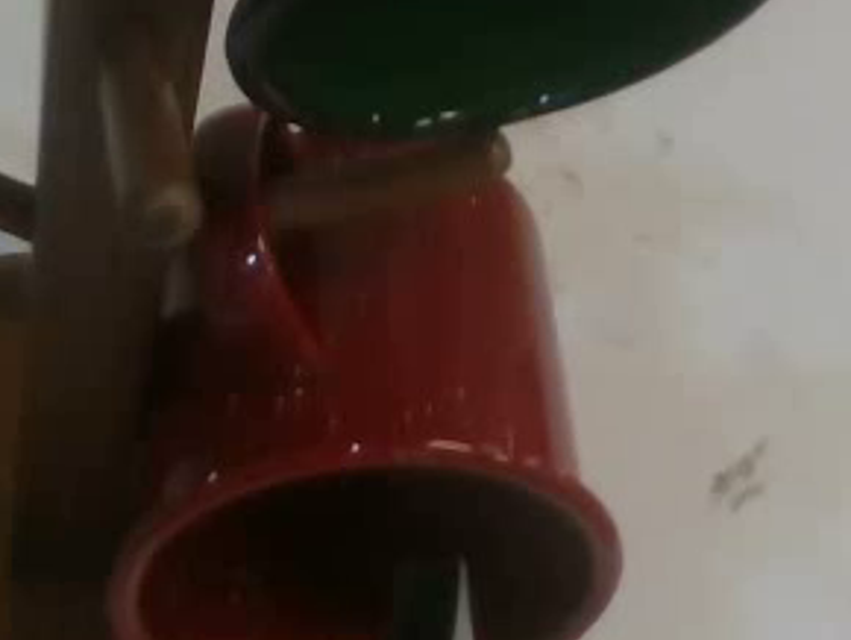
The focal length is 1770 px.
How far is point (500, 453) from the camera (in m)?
0.31
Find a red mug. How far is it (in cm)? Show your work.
Pixel: (362, 424)
Opposite edges: (163, 395), (575, 475)
Size in pixels = √((575 − 163)² + (475 − 395)²) = 420 px
Actual size ≈ 8.0 cm
Distance = focal length × actual size ÷ size in pixels = 1770 × 8.0 ÷ 420 = 33.7 cm
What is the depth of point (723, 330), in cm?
51.5
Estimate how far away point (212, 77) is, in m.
0.52
